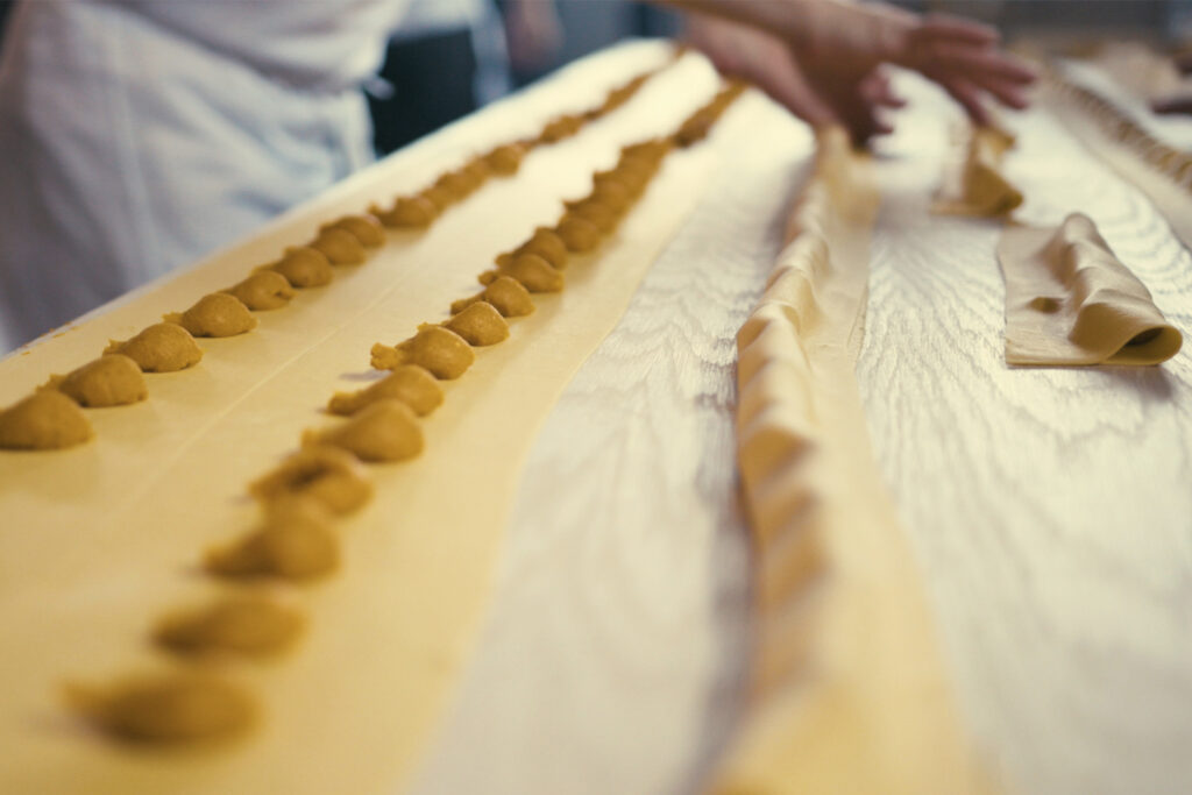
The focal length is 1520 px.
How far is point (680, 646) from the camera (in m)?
0.341
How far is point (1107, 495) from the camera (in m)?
0.384
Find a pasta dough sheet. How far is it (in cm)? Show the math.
Location: (1077, 300)
Edge pixels: (998, 246), (1164, 360)
Span in pixels = √((1164 - 998)² + (360 - 246)²) = 201 px
Actual span ≈ 6.4 cm
Distance from the camera = focal length × actual span / span in pixels = 1520 × 6.4 / 201 = 48.4 cm
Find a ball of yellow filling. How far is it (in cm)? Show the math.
Location: (165, 708)
Edge pixels: (70, 705), (254, 710)
Span in pixels = √((254 - 70)² + (710 - 705)²) = 184 px
Actual span ≈ 3.9 cm
Distance from the camera = focal length × actual span / span in pixels = 1520 × 3.9 / 184 = 32.2 cm
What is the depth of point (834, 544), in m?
0.341
